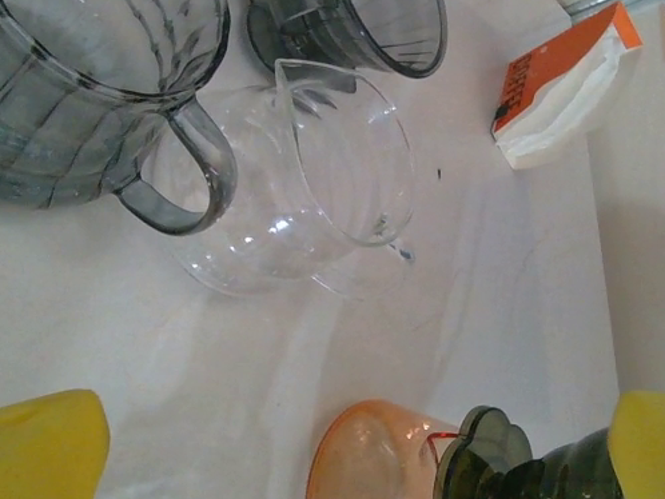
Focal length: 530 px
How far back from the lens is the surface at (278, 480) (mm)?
approximately 283 mm

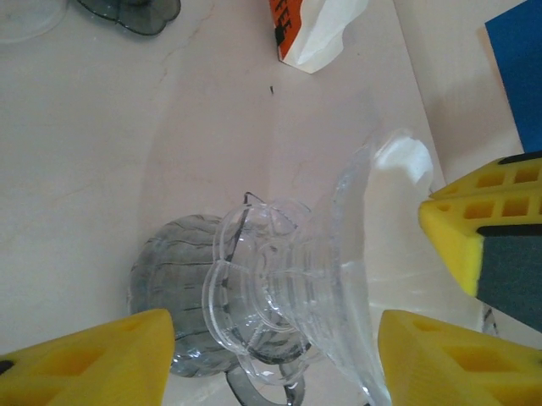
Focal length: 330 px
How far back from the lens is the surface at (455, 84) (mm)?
approximately 661 mm

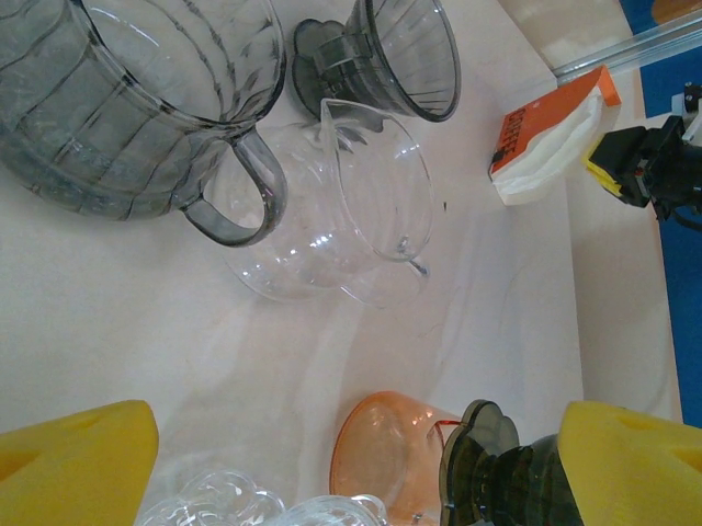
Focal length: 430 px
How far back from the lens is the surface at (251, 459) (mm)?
approximately 244 mm

